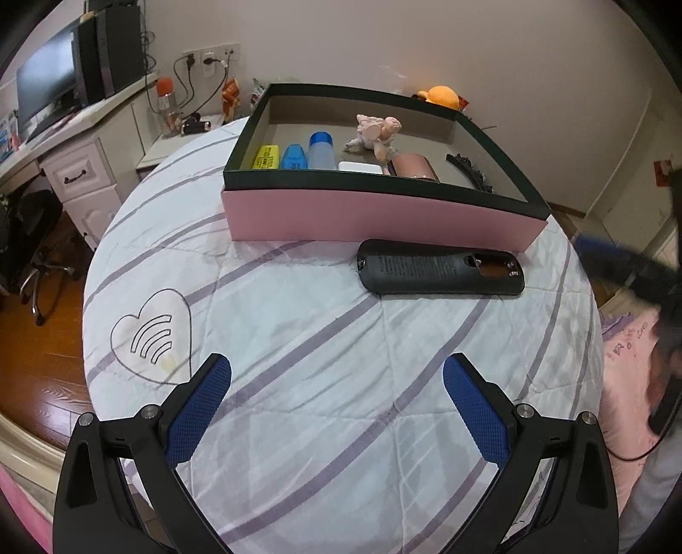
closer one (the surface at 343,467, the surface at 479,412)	the surface at 479,412
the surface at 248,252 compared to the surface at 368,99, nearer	the surface at 248,252
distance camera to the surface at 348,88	284 millimetres
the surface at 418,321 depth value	164 millimetres
